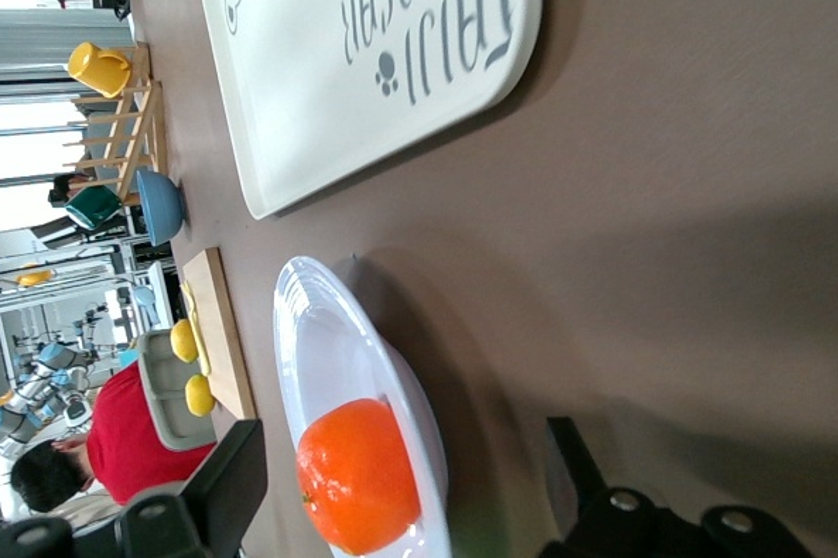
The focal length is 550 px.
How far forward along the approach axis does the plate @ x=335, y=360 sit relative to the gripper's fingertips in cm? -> 18.1cm
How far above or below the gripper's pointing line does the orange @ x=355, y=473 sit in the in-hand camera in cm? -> Down 6.5cm
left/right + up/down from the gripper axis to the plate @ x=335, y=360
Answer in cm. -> Left 5.5cm / down 4.3cm
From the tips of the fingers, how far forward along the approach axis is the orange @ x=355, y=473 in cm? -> 8.8cm
